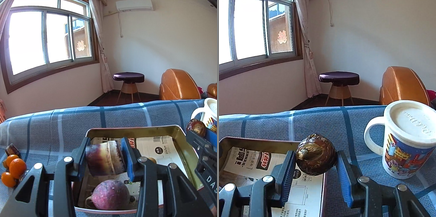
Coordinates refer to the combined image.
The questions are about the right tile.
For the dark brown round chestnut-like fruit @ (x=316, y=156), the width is 37 millimeters.
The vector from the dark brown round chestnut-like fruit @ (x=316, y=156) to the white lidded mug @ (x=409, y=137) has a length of 104 millimeters.
